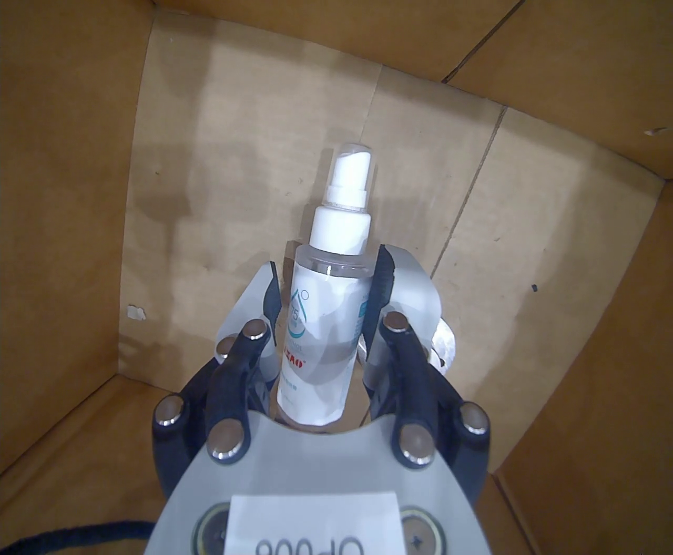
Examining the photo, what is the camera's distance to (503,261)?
0.134 meters

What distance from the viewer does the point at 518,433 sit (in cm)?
16.4

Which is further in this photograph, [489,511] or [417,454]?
[489,511]

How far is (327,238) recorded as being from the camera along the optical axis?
4.27 inches

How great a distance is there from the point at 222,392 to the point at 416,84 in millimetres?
145

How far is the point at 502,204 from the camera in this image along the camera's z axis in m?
0.126

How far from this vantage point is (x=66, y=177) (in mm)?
98

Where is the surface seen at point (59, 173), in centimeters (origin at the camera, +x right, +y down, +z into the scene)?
(-10.8, -3.8, 9.5)

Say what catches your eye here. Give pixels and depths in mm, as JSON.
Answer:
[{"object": "white spray bottle", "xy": [320, 336], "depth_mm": 112}]

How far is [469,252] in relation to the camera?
5.28 inches

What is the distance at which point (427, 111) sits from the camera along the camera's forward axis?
11.6 centimetres

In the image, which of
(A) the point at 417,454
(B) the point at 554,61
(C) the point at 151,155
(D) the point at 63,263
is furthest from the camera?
(C) the point at 151,155

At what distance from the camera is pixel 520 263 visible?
5.28 inches

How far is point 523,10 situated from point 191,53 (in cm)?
13.4

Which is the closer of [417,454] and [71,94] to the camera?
[417,454]

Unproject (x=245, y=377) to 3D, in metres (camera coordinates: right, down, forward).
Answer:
(-0.023, 0.032, 0.071)

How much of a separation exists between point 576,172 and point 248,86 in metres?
0.170

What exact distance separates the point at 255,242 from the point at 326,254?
0.158 ft
